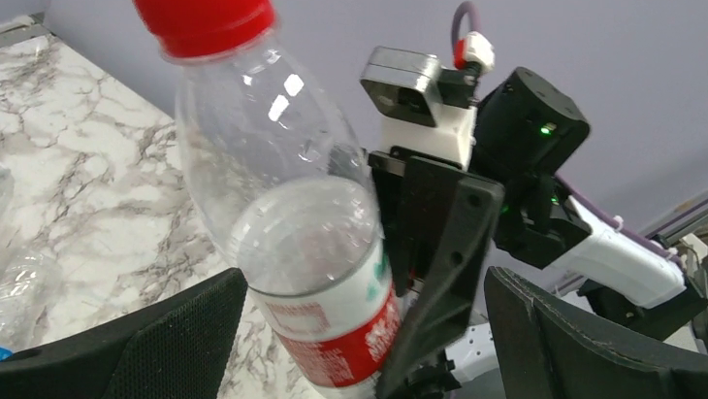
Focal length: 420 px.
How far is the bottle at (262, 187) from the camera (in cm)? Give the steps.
Real size ~ 5.6 cm
Edges: (201, 216), (357, 143)
Apparent size = sqrt((357 - 201)**2 + (216 - 143)**2) = 172 px
Distance = focal length * real size / apparent size = 420 * 5.6 / 172 = 13.7 cm
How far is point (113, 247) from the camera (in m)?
0.531
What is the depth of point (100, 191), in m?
0.564
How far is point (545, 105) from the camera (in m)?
0.270
